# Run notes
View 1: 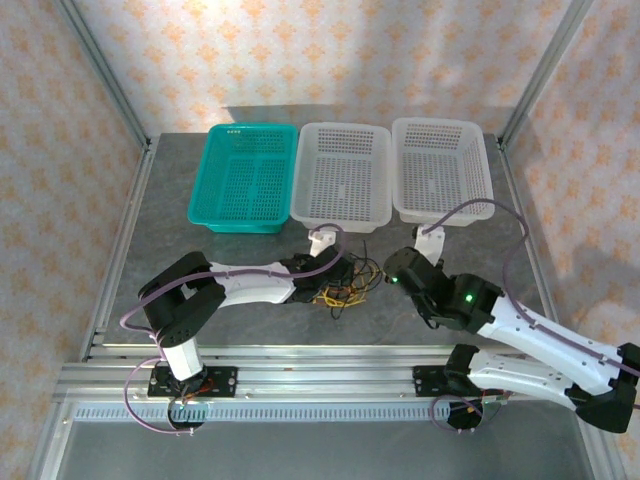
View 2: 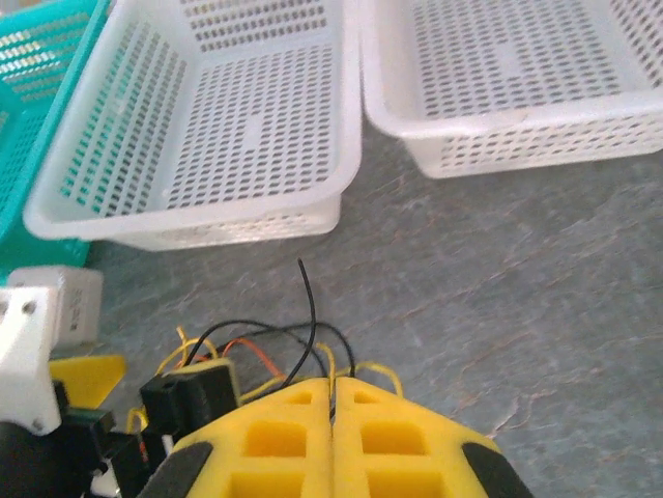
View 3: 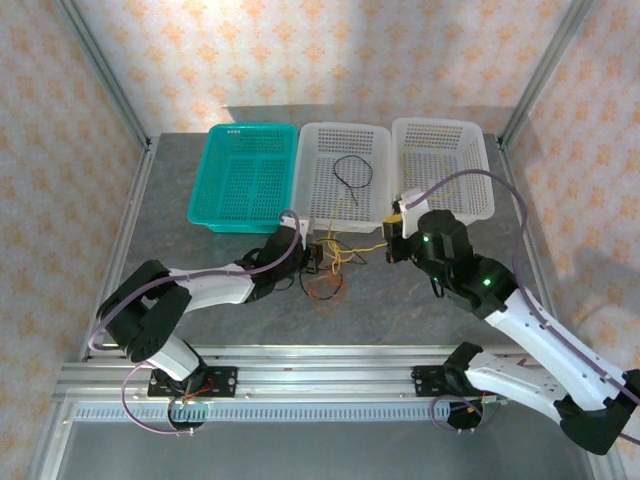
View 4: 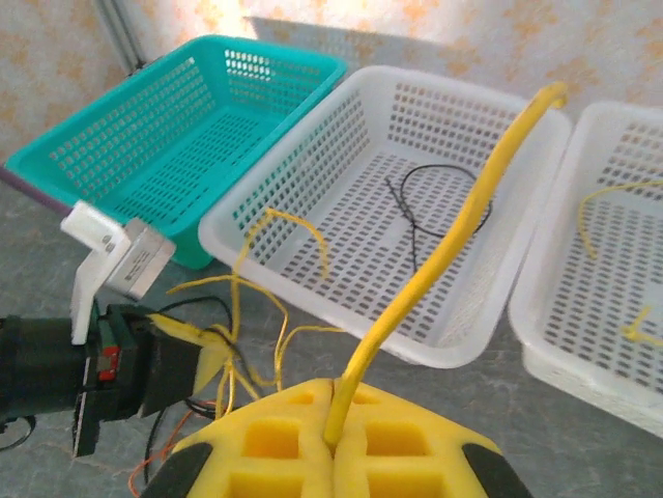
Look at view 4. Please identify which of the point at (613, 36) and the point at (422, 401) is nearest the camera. the point at (422, 401)
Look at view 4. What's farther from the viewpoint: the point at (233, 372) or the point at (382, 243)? the point at (382, 243)
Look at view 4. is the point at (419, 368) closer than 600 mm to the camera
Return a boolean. true
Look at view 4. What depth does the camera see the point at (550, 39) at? approximately 485 mm
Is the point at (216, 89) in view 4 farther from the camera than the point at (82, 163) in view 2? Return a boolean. true
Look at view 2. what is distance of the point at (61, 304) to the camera approximately 198 mm
